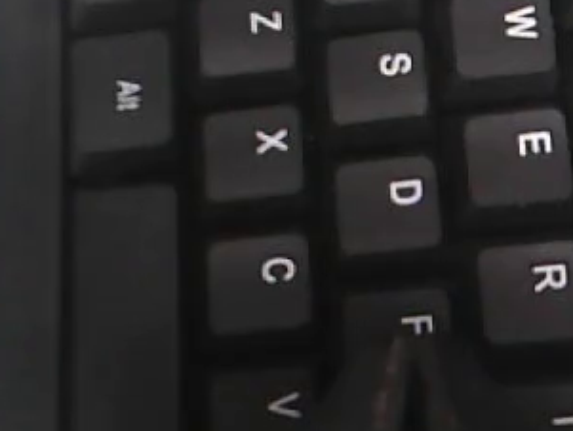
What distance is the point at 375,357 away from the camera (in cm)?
10.7

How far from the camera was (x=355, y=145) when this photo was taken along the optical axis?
0.137m

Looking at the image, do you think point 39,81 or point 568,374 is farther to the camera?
point 39,81

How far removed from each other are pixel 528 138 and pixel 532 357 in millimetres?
31

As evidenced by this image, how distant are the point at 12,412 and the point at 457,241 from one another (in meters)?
0.069

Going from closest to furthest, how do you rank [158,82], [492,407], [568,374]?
[492,407]
[568,374]
[158,82]

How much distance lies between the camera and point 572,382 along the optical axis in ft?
0.405

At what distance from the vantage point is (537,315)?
126 millimetres

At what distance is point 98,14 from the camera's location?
151 millimetres

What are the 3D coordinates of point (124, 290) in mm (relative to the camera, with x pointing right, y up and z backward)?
(-23, -11, -140)

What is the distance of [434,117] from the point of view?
13.7 centimetres

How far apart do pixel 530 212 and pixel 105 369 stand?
0.064m

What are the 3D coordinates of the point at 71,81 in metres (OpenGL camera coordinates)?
(-0.033, 0.021, -0.151)

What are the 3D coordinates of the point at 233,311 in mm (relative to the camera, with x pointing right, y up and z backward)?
(-7, -14, -135)

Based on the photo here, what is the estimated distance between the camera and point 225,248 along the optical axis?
0.449ft

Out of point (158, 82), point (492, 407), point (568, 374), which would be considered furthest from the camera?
point (158, 82)

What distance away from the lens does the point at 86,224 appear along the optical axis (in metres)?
0.144

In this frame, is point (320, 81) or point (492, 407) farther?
point (320, 81)

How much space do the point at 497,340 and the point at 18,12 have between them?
0.303ft

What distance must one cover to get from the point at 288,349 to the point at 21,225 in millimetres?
46

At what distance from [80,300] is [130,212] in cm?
1.4

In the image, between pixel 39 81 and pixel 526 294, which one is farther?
pixel 39 81

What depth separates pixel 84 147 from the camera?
0.480ft
